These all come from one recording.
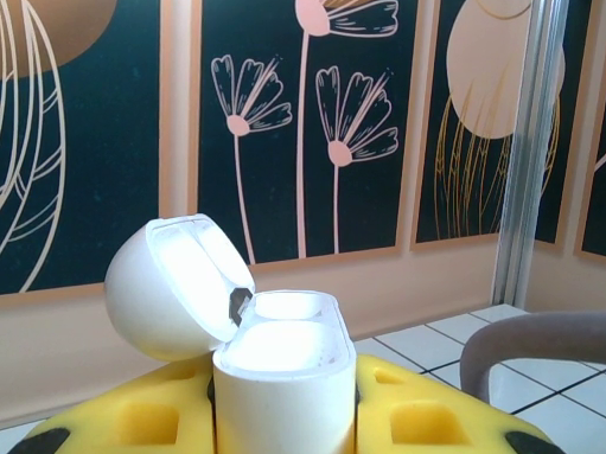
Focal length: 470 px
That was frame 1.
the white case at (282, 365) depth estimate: 6.9 centimetres
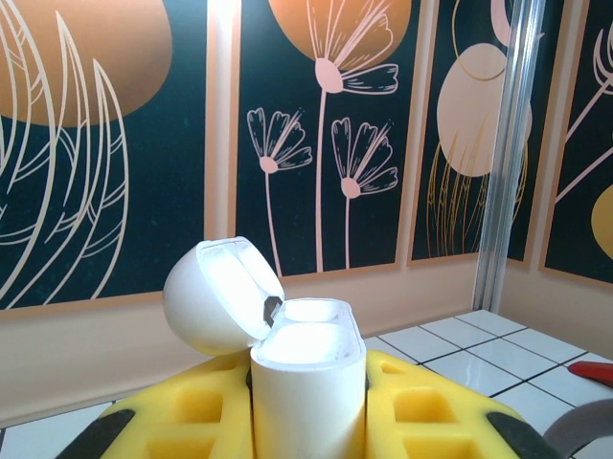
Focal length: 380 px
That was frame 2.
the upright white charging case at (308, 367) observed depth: 6.2 centimetres
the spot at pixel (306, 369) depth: 6.2 centimetres
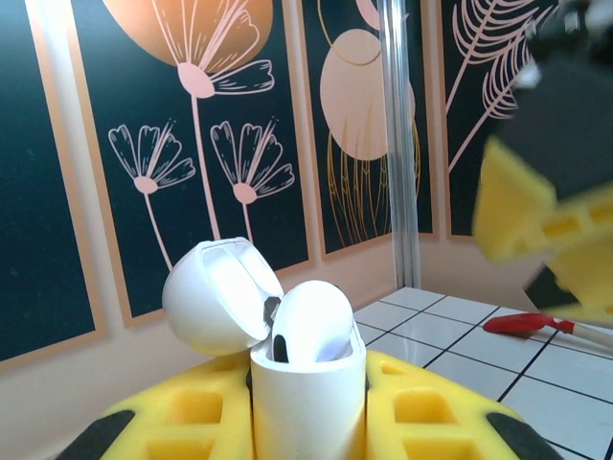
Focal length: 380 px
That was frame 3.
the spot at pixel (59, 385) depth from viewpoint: 43.2 centimetres
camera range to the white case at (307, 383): 6.2 centimetres
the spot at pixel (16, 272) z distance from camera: 39.8 centimetres
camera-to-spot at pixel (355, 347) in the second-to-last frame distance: 7.1 centimetres
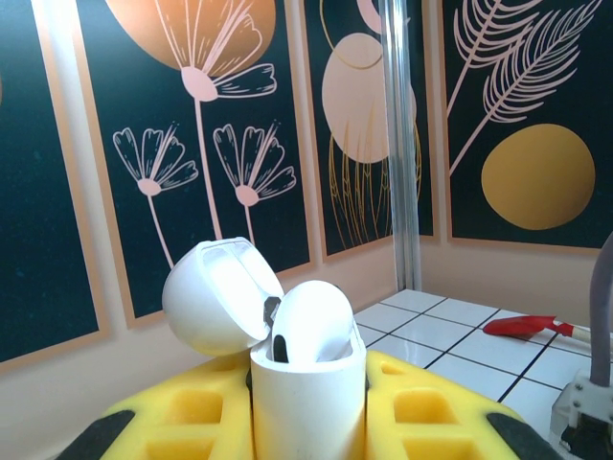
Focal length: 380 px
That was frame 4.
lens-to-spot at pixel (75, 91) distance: 42.6 centimetres
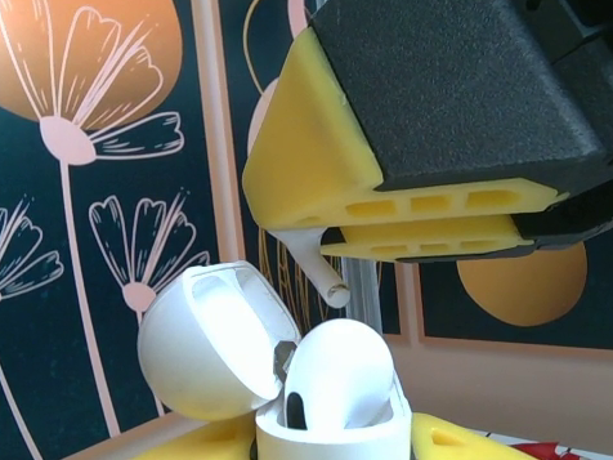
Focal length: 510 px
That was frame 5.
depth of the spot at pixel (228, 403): 7.1 centimetres
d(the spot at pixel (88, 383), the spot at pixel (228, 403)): 49.0 centimetres
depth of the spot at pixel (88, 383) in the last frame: 49.9 centimetres
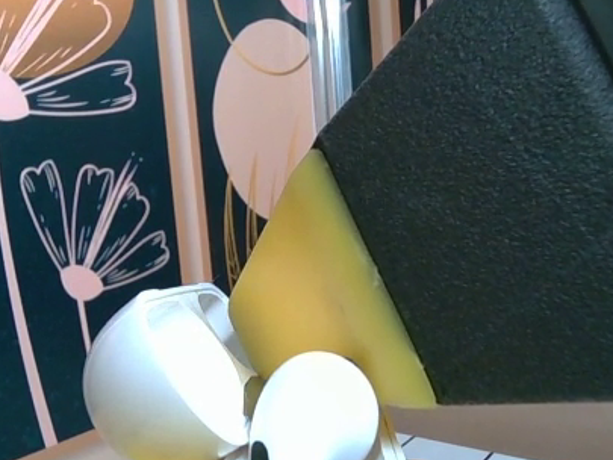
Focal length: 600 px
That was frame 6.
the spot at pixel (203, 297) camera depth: 9.0 centimetres
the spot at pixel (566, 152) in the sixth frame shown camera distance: 6.7 centimetres
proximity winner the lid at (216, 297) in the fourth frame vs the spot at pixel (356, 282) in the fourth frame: the lid at (216, 297) in the fourth frame
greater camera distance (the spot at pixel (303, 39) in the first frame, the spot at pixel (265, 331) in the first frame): the spot at pixel (303, 39) in the first frame
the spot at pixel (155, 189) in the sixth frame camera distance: 60.1 centimetres
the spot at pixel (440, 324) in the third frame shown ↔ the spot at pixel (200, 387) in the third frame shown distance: 61.1 centimetres
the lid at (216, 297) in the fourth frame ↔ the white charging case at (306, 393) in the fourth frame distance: 2.4 centimetres
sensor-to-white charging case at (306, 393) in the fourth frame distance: 6.2 centimetres
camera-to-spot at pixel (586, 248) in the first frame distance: 75.9 centimetres
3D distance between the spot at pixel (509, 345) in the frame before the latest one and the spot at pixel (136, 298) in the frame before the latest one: 50.0 centimetres
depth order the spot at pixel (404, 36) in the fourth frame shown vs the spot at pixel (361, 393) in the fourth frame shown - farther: the spot at pixel (404, 36) in the fourth frame shown
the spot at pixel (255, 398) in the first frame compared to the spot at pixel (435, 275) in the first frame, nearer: the spot at pixel (255, 398) in the first frame
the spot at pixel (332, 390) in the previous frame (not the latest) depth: 7.1 centimetres
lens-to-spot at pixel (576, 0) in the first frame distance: 73.3 centimetres
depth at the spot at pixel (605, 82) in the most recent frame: 6.7 centimetres
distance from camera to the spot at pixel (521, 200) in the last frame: 6.8 centimetres
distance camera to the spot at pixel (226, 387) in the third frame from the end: 7.3 centimetres
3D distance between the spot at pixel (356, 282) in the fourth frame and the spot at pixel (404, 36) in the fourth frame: 51.1 centimetres
